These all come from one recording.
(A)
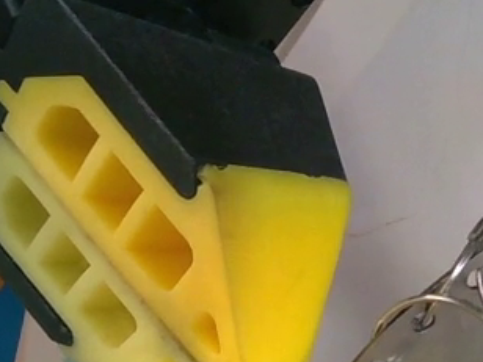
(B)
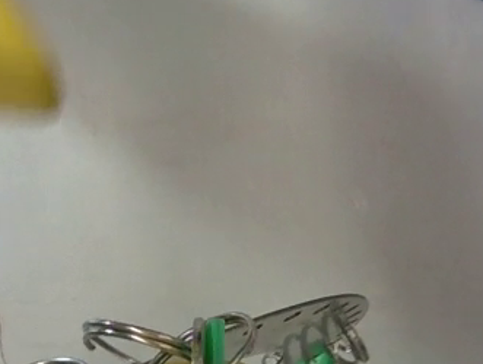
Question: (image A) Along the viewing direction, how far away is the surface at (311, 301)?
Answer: around 10.0cm

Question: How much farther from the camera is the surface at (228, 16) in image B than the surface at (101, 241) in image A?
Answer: 24.9cm

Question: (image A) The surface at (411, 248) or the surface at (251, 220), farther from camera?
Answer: the surface at (411, 248)

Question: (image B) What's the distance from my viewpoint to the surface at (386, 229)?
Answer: around 31.9cm

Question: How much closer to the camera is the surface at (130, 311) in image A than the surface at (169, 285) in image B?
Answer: 17.8cm

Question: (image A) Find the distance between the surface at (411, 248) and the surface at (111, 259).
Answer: around 29.1cm

